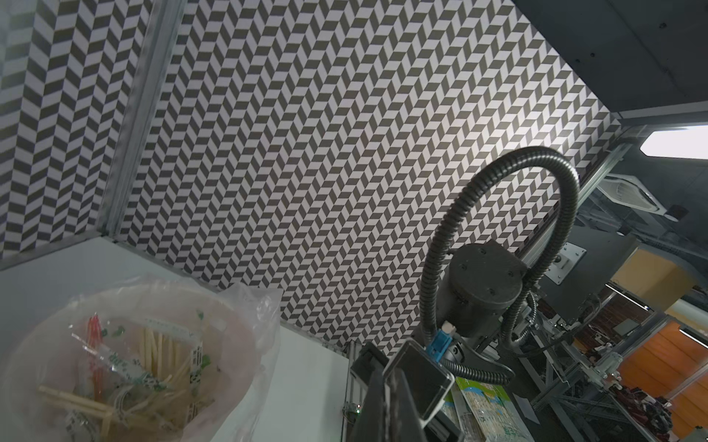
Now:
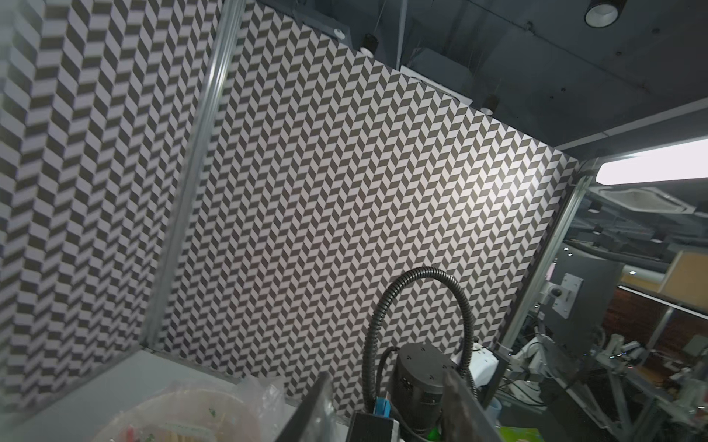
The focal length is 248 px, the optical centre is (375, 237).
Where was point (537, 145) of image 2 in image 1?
[587, 95]
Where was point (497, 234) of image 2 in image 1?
[515, 188]
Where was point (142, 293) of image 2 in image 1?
[98, 170]
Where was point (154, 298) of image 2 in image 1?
[115, 181]
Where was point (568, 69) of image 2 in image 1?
[607, 33]
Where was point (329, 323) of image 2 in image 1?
[321, 247]
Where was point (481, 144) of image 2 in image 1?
[532, 79]
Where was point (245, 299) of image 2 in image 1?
[230, 204]
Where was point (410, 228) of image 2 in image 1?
[428, 161]
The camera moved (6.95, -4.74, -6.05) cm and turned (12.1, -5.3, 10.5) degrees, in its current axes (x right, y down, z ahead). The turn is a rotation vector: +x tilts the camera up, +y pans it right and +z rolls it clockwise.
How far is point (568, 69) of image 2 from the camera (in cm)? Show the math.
Same point in image 1: (607, 33)
Lens distortion: small, but non-square pixels can throw off triangulation
Depth ≈ 236.2 cm
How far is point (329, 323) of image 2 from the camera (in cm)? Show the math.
Same point in image 1: (321, 247)
Lens distortion: small
With the camera's turn undone = (321, 247) rotated by (-12.1, 5.3, -10.5) degrees = (351, 308)
Disparity in x = 351 - 329 = 22 px
Pixels from centre = 351 - 375 = -24 px
Depth = (focal length × move right - pixels from centre × move ahead) / disparity = (248 × 6.95 - (-24) × (-6.05)) / 22 = (1723.6 - 145.2) / 22 = 1578.4 / 22 = 71.7 cm
